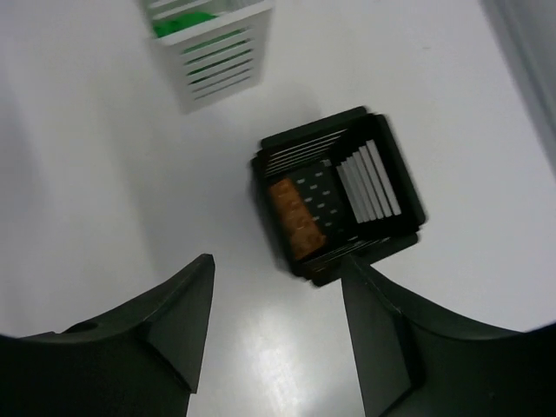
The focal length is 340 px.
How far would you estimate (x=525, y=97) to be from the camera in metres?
0.345

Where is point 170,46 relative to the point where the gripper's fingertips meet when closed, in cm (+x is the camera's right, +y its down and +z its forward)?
(-6.0, -11.4, 4.0)

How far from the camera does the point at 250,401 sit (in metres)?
0.271

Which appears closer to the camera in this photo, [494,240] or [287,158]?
[287,158]

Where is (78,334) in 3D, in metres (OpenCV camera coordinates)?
(-0.041, 0.024, 0.067)

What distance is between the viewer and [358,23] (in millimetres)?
322

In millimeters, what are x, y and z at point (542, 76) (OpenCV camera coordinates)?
(274, -144, 359)

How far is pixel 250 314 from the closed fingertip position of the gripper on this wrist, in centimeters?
14.6

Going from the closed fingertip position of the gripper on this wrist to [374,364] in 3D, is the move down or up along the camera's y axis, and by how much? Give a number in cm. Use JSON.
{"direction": "down", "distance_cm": 2.3}

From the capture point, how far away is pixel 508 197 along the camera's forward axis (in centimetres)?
32.8

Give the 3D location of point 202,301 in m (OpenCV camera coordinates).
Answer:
(-0.030, 0.033, 0.126)

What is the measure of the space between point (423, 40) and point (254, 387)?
0.353 metres

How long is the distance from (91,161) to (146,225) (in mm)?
68

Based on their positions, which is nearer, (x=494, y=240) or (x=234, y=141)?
(x=234, y=141)

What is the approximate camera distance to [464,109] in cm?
33.0

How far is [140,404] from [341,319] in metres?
0.237

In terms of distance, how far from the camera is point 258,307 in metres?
0.280

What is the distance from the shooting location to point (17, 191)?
261 millimetres

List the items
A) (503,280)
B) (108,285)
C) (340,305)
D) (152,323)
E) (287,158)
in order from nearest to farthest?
1. (152,323)
2. (287,158)
3. (108,285)
4. (340,305)
5. (503,280)

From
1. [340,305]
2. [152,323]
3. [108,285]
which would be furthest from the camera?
[340,305]

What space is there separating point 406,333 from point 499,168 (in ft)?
1.054

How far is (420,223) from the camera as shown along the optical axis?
19.4cm

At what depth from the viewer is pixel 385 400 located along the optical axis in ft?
0.294

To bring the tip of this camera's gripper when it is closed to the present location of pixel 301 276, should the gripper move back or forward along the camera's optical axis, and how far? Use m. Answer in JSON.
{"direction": "forward", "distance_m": 0.034}

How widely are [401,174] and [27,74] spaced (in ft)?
0.977

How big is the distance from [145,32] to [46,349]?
0.313 metres

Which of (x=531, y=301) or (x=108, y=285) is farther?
(x=531, y=301)
